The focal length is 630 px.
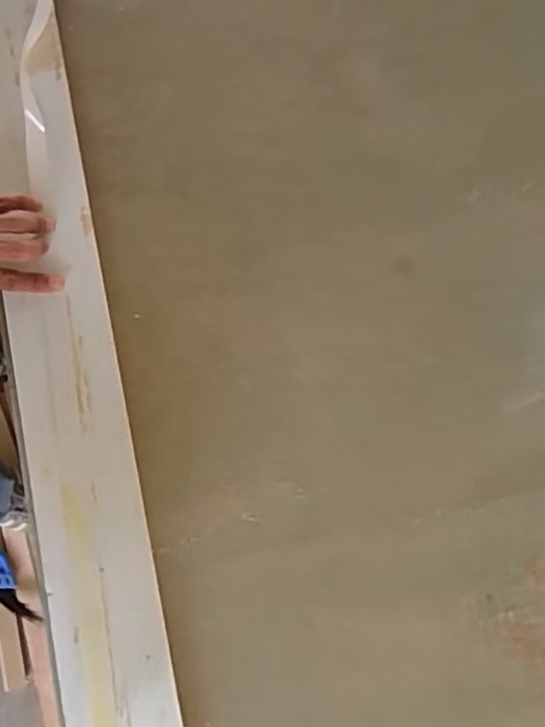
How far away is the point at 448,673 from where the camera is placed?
611mm

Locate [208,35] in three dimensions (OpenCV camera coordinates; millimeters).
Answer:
(-68, -341, 615)

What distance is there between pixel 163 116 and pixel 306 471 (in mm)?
369

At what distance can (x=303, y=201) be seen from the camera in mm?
628

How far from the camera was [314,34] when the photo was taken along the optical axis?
0.634 meters

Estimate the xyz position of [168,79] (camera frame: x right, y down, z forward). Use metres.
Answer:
(-0.109, -0.293, 0.608)

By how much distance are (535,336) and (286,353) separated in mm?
234

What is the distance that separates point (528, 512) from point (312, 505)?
19.0cm

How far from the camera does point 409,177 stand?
0.644 meters

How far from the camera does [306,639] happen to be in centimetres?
59.3

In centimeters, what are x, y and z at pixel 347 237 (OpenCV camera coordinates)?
(6.4, -12.7, 63.0)

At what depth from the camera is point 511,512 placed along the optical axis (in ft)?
2.087

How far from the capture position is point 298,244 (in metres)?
0.620

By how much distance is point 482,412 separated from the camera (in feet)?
2.091

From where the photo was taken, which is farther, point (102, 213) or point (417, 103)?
point (417, 103)

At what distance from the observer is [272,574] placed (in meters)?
0.592

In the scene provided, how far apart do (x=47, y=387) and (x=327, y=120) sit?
1.242ft

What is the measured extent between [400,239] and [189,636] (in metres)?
0.408

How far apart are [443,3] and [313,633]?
24.11 inches
